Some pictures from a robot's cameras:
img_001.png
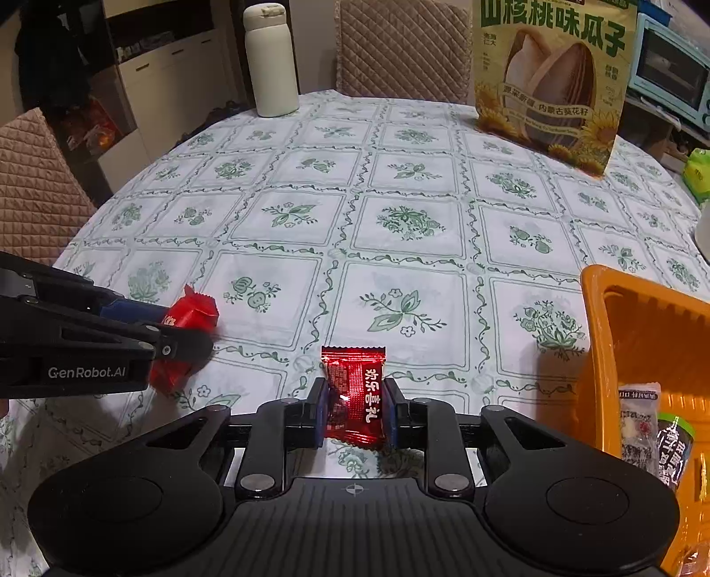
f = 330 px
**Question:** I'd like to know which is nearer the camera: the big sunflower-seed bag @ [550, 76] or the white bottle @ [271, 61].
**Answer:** the big sunflower-seed bag

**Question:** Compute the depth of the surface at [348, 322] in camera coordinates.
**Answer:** 0.201 m

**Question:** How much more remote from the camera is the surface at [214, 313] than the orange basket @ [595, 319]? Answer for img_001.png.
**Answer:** 0.068 m

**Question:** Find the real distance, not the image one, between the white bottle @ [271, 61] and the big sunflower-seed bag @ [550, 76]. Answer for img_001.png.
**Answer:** 0.366 m

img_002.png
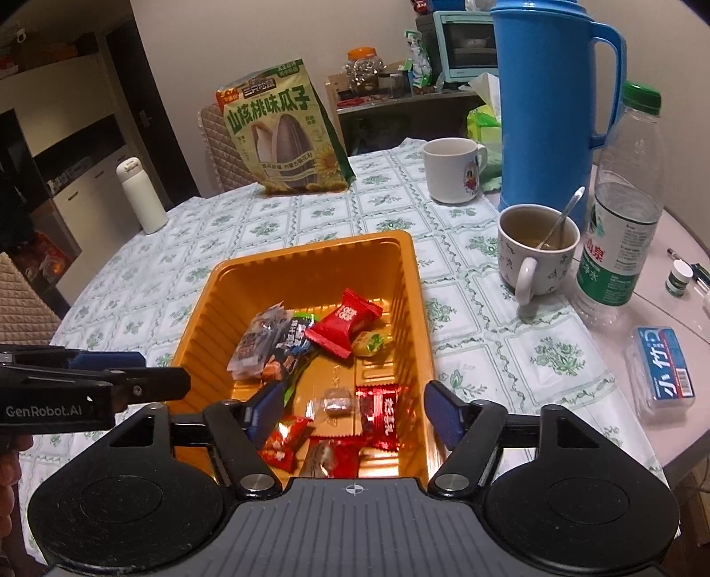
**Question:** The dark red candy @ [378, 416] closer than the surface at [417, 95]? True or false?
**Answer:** true

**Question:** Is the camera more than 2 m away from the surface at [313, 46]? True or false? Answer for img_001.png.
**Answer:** false

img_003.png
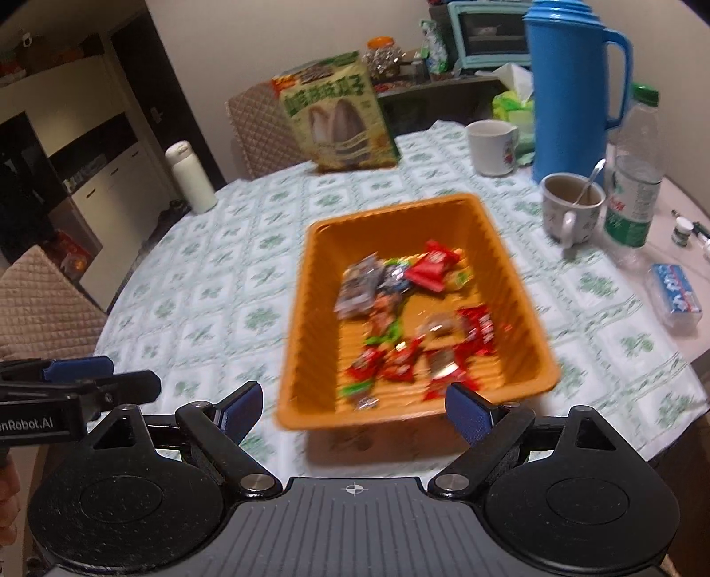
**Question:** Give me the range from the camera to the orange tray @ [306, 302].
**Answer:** 0.325 m

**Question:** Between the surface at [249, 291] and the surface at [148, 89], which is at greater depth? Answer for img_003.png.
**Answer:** the surface at [148, 89]

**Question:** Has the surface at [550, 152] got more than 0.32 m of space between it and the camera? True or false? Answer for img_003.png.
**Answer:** true

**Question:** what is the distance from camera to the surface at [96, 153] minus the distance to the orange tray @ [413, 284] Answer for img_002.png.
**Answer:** 1.706 m

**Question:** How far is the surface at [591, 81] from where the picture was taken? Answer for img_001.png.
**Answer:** 0.230 m

